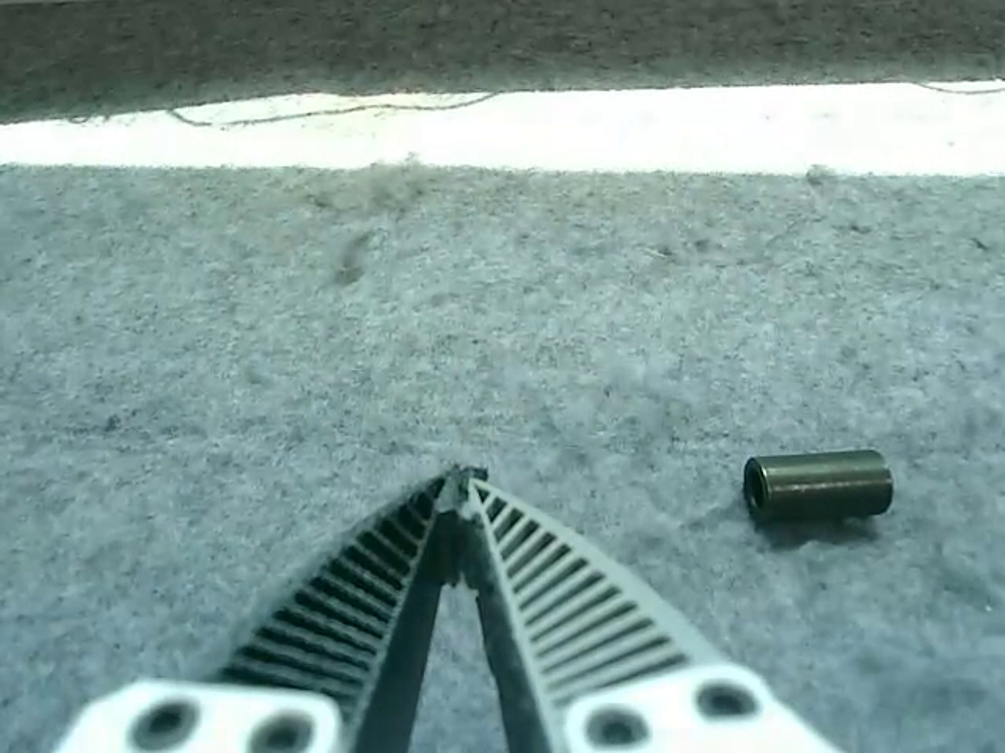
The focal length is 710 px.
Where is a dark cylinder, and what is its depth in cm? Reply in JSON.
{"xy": [825, 485], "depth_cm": 19.2}
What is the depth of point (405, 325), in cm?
25.2
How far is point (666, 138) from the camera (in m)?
0.310
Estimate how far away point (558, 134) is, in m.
0.317
